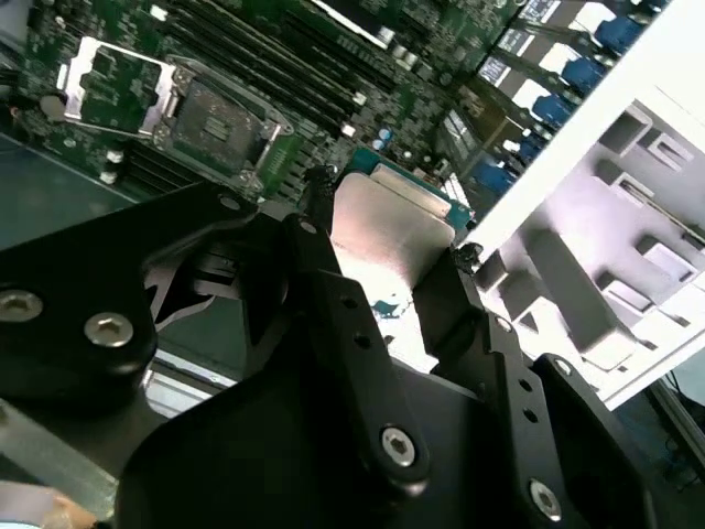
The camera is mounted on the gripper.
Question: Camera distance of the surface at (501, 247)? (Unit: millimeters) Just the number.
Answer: 404

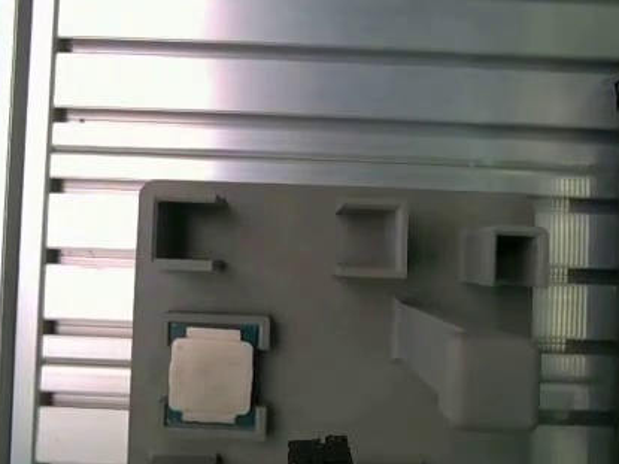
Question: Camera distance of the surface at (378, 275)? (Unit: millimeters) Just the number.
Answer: 286

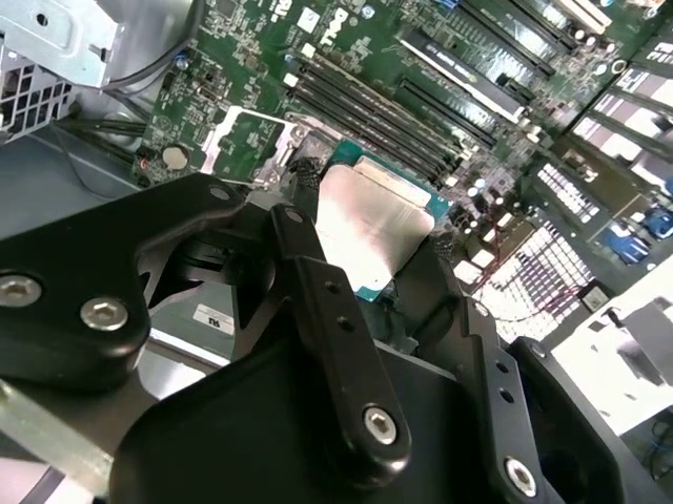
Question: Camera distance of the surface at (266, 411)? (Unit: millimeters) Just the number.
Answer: 65

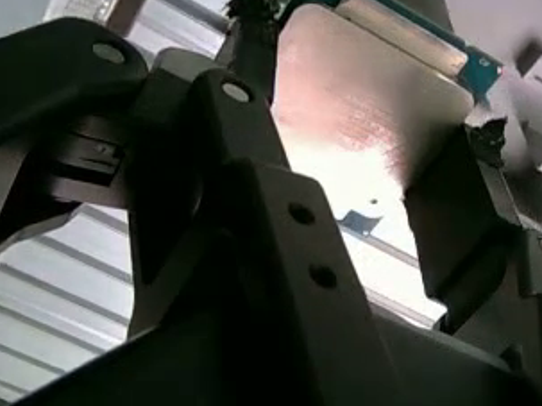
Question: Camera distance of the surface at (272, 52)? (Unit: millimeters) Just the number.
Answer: 127

